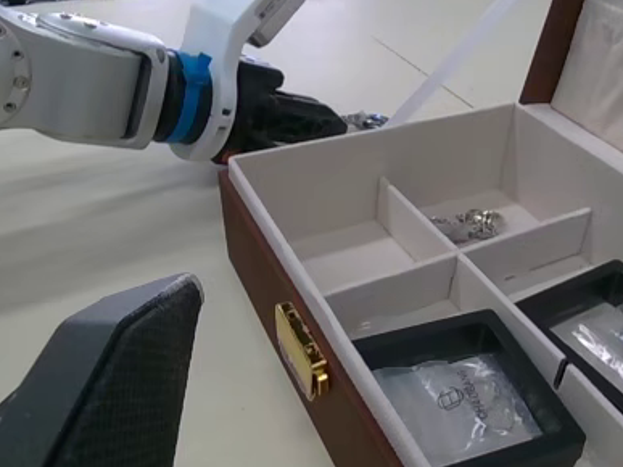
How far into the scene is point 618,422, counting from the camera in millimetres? Roughly 208 mm.
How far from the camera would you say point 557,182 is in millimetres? Roughly 321 mm.
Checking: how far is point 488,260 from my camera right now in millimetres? Roughly 290 mm.
